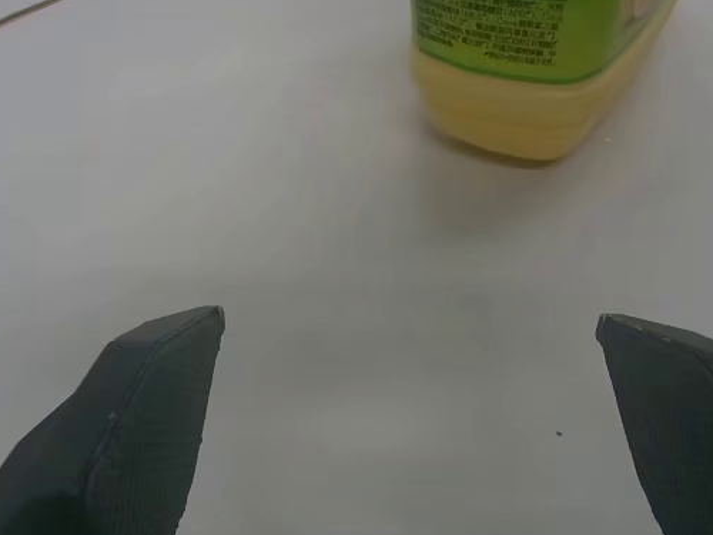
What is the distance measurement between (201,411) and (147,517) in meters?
0.026

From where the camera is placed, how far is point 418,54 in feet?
0.565

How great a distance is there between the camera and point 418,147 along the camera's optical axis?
20.0 cm

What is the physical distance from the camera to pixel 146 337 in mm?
77

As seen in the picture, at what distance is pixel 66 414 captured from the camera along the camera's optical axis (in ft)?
0.210

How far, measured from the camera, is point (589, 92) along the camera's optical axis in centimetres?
15.9

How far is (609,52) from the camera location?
0.499ft

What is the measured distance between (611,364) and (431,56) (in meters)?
0.109

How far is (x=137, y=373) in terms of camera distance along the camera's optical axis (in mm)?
69

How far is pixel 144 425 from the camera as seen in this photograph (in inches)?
2.67

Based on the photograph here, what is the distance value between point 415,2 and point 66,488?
5.98 inches

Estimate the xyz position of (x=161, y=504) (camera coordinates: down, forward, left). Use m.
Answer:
(0.031, 0.072, 0.025)

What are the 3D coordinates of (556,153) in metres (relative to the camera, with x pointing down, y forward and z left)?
(-0.036, 0.179, -0.064)

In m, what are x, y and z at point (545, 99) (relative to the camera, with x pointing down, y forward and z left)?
(-0.048, 0.160, -0.054)

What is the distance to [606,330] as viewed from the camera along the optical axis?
3.88 inches
